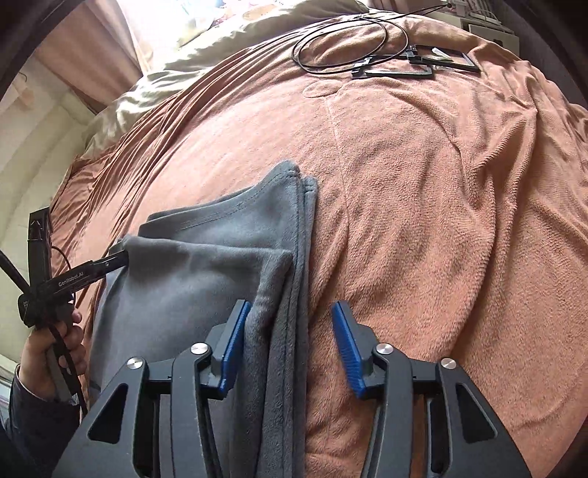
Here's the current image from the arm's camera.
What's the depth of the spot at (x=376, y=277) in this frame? 125 mm
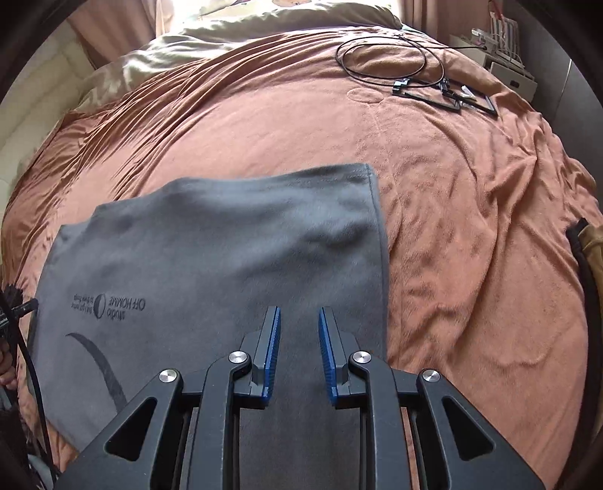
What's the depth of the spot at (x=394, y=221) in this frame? 175 mm
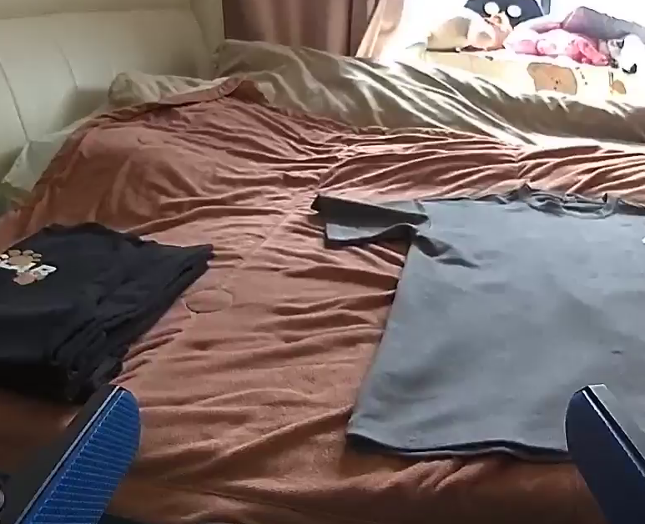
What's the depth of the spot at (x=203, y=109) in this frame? 1116 mm
